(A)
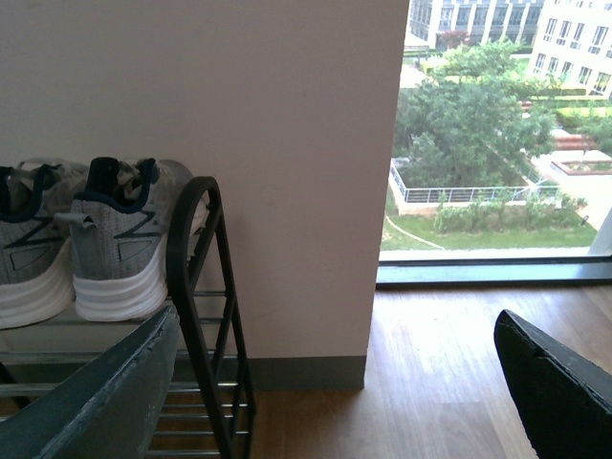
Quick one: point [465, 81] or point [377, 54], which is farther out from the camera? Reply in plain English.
The more distant is point [465, 81].
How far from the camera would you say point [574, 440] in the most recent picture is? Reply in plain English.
The camera is 74 mm from point [574, 440] in the most recent picture.
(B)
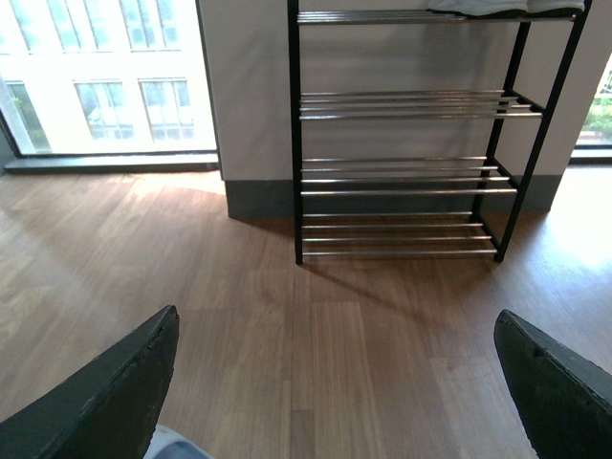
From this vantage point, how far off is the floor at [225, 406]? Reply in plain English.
622 mm.
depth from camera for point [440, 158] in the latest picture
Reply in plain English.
It's about 1028 mm away.
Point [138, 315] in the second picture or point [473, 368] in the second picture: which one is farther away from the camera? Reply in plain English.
My answer is point [138, 315] in the second picture.
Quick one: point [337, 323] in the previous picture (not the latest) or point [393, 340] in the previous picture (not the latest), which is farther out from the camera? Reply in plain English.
Point [393, 340] in the previous picture (not the latest) is deeper.
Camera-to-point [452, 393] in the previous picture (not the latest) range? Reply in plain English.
Its depth is about 825 mm.
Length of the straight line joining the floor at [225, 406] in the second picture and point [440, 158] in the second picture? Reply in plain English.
Just about 807 mm.
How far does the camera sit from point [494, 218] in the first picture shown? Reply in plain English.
Around 1061 mm.
